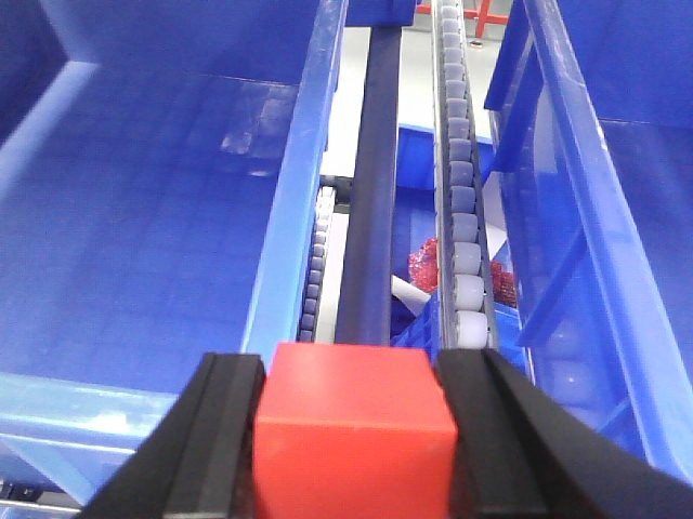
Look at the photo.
the dark rail near 374,184 depth from viewpoint	47.1 centimeters.
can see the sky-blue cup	False.
pixel of the roller track	463,216
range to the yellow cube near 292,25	Not found.
